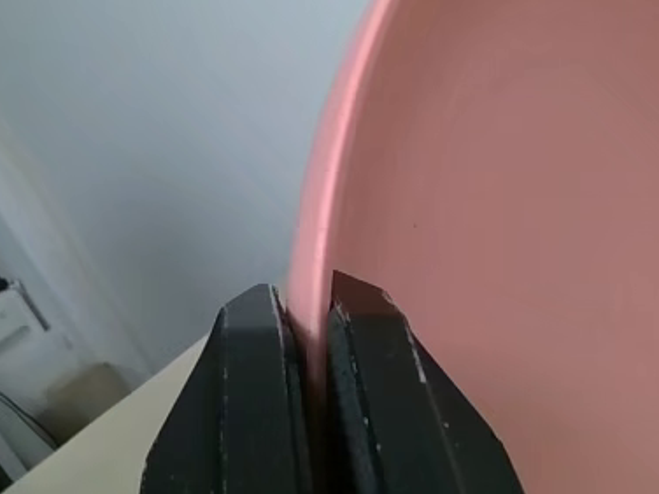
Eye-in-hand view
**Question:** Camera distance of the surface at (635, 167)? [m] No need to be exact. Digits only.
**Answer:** 0.16

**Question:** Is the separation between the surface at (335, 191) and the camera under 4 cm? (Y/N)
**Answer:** N

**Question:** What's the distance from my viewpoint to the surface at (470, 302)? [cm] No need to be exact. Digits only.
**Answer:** 13

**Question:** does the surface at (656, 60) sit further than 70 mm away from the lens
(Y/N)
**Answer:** Y

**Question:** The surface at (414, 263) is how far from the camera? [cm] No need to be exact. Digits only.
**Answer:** 12

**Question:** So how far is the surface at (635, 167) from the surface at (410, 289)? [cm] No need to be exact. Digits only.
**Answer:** 7

